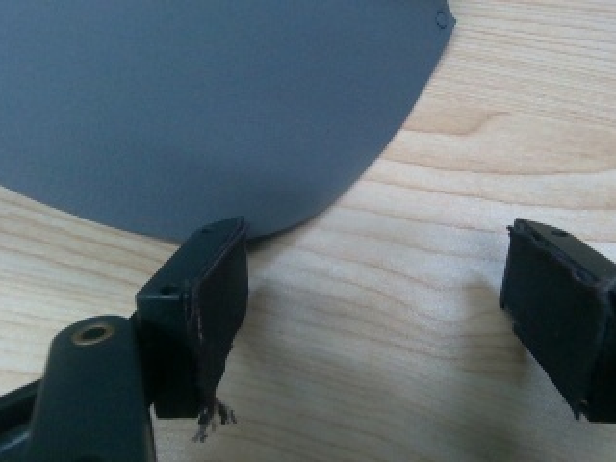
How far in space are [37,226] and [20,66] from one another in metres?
0.045

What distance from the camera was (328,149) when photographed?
134 millimetres

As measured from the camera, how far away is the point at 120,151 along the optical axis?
0.126 metres

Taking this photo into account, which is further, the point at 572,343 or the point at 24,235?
the point at 24,235

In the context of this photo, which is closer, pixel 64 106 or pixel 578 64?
pixel 64 106

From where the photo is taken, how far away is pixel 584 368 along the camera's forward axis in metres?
0.066

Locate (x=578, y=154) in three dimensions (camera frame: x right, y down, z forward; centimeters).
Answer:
(8.7, -2.5, 12.9)

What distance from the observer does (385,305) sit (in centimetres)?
11.1

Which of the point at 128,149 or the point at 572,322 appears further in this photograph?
the point at 128,149

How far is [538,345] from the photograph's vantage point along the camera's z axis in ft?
0.259

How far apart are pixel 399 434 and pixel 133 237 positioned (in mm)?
90

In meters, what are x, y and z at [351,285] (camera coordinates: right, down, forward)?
(0.012, 0.015, 0.114)

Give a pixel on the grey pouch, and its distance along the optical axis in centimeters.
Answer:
(178, 106), 13.0 centimeters

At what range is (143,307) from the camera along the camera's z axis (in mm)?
65

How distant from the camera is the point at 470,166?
13.0cm

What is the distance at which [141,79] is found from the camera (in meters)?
0.127
